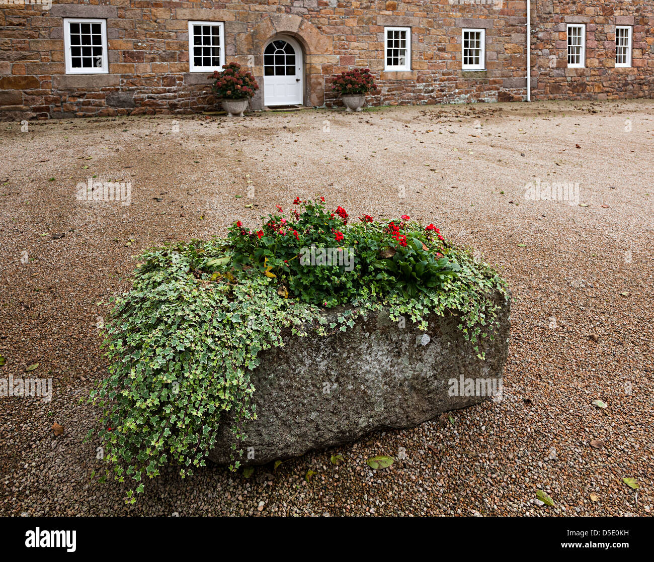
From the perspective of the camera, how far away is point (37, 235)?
20.3 feet

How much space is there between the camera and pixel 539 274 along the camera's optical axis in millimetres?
5383

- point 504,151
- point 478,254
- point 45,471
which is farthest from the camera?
point 504,151

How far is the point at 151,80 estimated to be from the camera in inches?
535

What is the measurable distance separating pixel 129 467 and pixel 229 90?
12.4 metres

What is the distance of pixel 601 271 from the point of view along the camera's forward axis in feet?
18.0

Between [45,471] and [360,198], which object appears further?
[360,198]

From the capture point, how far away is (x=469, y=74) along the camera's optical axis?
17312 mm

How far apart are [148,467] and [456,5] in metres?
17.8

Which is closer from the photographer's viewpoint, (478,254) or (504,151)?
(478,254)

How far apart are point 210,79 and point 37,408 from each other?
12431 mm

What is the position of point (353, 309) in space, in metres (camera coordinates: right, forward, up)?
(0.15, 3.00, -0.16)

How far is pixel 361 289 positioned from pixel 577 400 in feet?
5.88

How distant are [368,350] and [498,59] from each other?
17.6 m

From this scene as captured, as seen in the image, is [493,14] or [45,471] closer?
[45,471]

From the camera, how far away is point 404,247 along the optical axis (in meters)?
3.25

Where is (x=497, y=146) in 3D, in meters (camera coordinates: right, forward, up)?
(3.58, 10.99, 2.83)

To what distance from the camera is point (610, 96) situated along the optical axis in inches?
771

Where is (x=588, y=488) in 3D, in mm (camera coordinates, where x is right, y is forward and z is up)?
(1481, 2957, -1174)

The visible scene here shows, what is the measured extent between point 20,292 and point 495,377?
4291 millimetres

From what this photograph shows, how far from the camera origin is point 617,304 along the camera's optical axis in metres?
4.85

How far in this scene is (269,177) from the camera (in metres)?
8.46

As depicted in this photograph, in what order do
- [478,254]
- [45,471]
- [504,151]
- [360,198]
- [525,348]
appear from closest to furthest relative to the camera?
[45,471] < [525,348] < [478,254] < [360,198] < [504,151]
